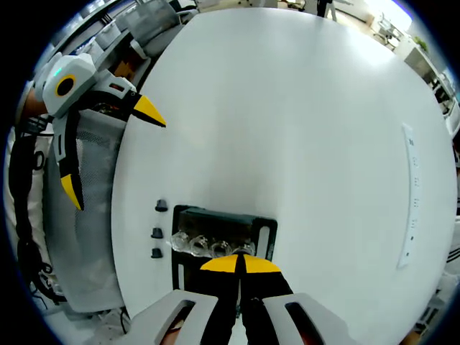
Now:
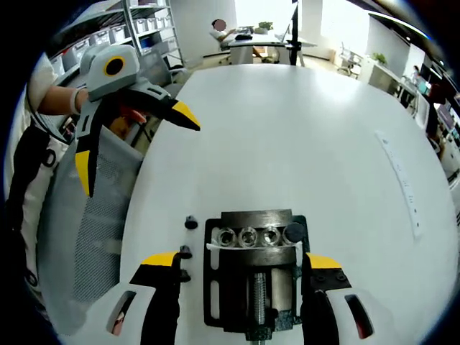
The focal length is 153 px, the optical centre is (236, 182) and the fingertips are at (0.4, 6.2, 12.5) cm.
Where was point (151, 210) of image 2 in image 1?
[131, 187]
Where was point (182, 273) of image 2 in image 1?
[155, 251]
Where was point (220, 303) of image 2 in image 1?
[183, 282]
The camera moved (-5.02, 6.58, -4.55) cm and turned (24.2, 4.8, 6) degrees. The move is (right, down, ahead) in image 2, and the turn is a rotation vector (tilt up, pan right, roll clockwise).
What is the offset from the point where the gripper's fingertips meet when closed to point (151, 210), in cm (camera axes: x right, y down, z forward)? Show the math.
Same point in image 1: (131, 187)
Lens distortion: noticeable, but triangulation still works here
With the camera's turn undone = (131, 187) rotated by (-24.2, -4.8, -6) degrees = (100, 275)
Parallax in y = 275 - 210 = 65 px
Pixels from centre = 275 - 182 = 93 px
Depth = (focal length × move down - pixels from centre × move ahead) / parallax = (153 × 6.58 - 93 × (-4.55)) / 65 = (1006.74 - (-423.15)) / 65 = 1429.89 / 65 = 22.0 cm
Right of the camera ≈ -14.0 cm
Down from the camera ≈ 4.7 cm
From the fingertips = (right, down, depth) - fingertips = (-14.0, 4.7, 22.0) - (0.4, 6.2, 12.5) = (-14.4, -1.5, 9.5) cm
Would the fingertips close on that exact spot? no
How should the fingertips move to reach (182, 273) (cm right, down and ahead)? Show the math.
Same point in image 1: (155, 251)
Lens distortion: too large to triangulate
Estimated depth ≈ 16.4 cm
Right of the camera ≈ -7.0 cm
Down from the camera ≈ 11.7 cm
From the fingertips = (right, down, depth) - fingertips = (-7.0, 11.7, 16.4) - (0.4, 6.2, 12.5) = (-7.4, 5.5, 3.9) cm
Would the fingertips close on that exact spot? no
